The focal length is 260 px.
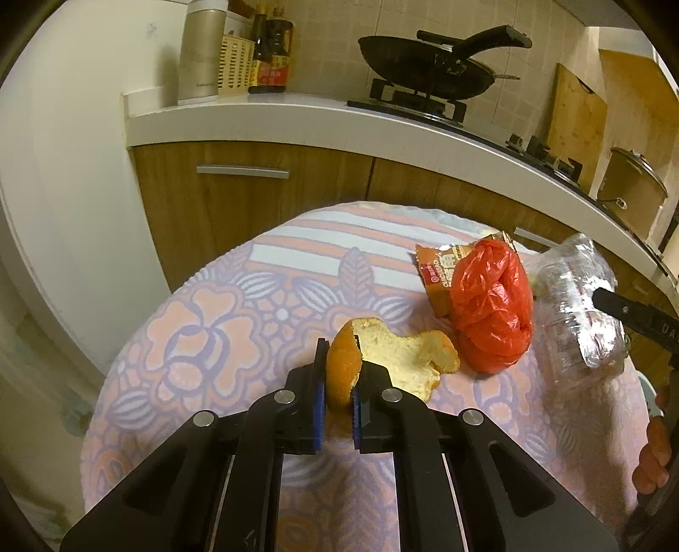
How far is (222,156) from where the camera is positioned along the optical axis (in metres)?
0.307

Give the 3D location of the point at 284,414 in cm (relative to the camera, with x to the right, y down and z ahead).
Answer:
(-1.7, 4.1, 7.2)

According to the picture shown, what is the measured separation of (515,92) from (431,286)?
91.1cm

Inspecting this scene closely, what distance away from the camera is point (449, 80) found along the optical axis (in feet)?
1.151

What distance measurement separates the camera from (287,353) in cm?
14.8

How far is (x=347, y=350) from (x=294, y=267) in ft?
0.367

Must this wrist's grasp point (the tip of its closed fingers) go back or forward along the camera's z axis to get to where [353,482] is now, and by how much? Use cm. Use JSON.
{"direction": "back", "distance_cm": 3.0}

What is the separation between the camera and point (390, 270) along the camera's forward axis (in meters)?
0.214

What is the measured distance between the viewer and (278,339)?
6.04 inches

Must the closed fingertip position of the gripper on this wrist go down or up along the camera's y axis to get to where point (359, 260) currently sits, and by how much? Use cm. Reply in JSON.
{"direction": "up", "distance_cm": 5.2}

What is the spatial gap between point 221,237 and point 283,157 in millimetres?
180

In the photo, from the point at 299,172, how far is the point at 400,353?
0.273 meters

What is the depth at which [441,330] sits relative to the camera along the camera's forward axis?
179 millimetres

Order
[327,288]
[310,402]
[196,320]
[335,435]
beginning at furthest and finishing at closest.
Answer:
[327,288], [196,320], [335,435], [310,402]

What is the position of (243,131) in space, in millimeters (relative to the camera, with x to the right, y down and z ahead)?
(-121, -189, 275)

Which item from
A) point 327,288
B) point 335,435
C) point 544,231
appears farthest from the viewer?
point 544,231

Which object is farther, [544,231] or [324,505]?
[544,231]

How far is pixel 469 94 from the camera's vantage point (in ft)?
1.303

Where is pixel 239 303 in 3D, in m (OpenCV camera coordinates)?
(-0.067, 0.015, 0.166)

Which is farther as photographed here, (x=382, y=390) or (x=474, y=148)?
(x=474, y=148)

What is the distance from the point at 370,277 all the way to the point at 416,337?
76 millimetres

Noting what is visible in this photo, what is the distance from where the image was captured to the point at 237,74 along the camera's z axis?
40.4 centimetres

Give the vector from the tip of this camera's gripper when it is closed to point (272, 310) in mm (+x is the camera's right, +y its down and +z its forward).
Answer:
(-43, -16, 36)

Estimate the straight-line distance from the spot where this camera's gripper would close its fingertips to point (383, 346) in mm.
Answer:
23

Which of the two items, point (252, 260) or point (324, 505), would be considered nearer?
point (324, 505)

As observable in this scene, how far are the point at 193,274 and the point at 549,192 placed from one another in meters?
0.640

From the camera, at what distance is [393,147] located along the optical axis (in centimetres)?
27.5
